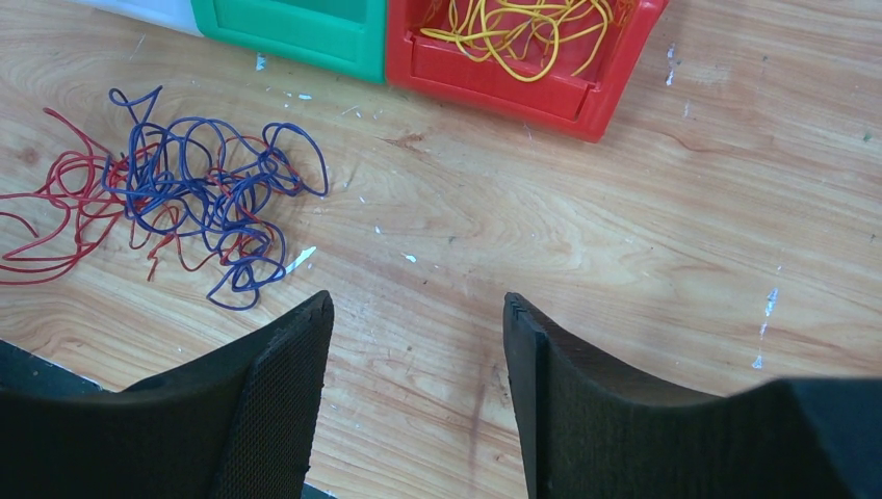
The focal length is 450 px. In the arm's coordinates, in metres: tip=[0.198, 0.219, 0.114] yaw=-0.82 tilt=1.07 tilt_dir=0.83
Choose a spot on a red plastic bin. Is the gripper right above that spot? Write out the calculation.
Red plastic bin: at (565, 103)
Spot straight below the gripper: (451, 318)
Offset right in the image ~ 0.061 m
Offset up in the image ~ 0.103 m
Image right, in the arm's axes = (cos(yaw), sin(yaw)) = (cos(-0.82), sin(-0.82)) = (0.682, -0.731)
Image up, in the arm's axes = (-sin(yaw), cos(yaw)) = (0.731, 0.682)
Move = offset right * image right + offset up * image up = 0.061 * (0.682, -0.731) + 0.103 * (0.731, 0.682) = (0.117, 0.026) m
New position = tip + move = (0.198, 0.219) + (0.117, 0.026) = (0.315, 0.245) m
Length of the move = sqrt(0.117**2 + 0.026**2) = 0.120 m
Lined up (within 0.02 m)? 0.120 >= 0.02, so no
